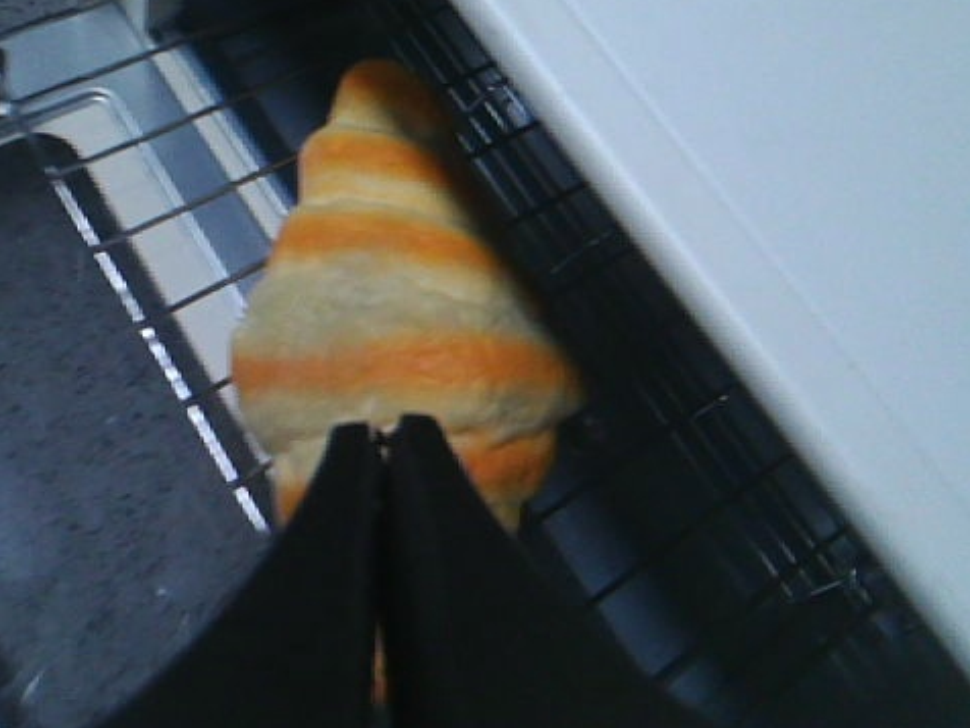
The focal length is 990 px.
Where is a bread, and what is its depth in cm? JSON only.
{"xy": [390, 313], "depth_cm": 21.4}
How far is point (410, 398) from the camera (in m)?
0.212
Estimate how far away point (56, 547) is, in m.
0.266
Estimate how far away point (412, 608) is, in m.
0.077
